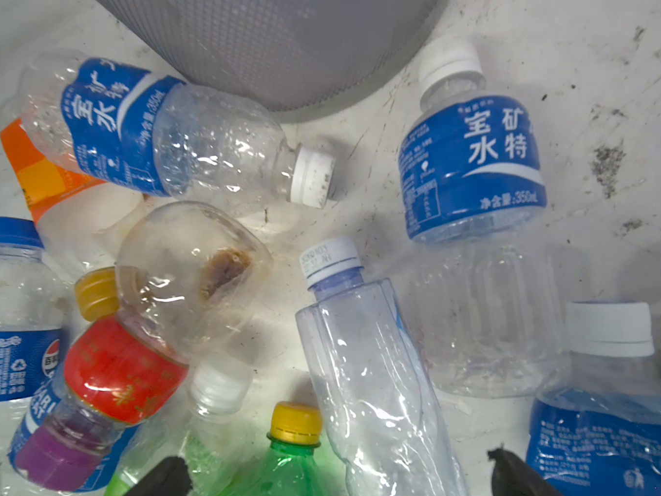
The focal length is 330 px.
[request] If the dropped bottle located at (137,128) and the blue-labelled bottle located at (387,433) traded places in a tray, with the dropped bottle located at (137,128) moving to where the blue-labelled bottle located at (387,433) is, which way in the image would the dropped bottle located at (137,128) move, left or right?
[reply] Right.
[request] Seen from the camera, which direction should I sweep my arm to get from the blue-labelled bottle located at (387,433) over to the dropped bottle located at (137,128): left or right?
[reply] Left.
[request] If the picture were mirrored top-to-bottom, would the blue-labelled bottle located at (387,433) then sit nearer the bottom edge than the dropped bottle located at (137,128)?
[reply] No.
